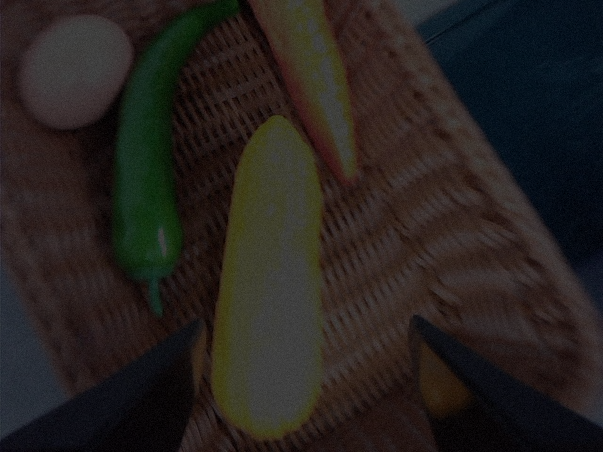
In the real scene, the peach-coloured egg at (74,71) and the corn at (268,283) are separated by 13.7 cm, point to point.
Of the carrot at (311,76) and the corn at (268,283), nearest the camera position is the corn.
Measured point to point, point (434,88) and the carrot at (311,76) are 5.9 cm apart.
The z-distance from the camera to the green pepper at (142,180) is 20.2 cm.
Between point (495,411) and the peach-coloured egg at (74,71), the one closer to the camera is point (495,411).
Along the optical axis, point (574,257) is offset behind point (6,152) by 5.7 cm.
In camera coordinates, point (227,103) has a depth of 24.1 cm.
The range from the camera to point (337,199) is 23.4 cm.
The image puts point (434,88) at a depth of 19.5 cm.
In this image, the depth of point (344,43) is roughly 22.0 cm.
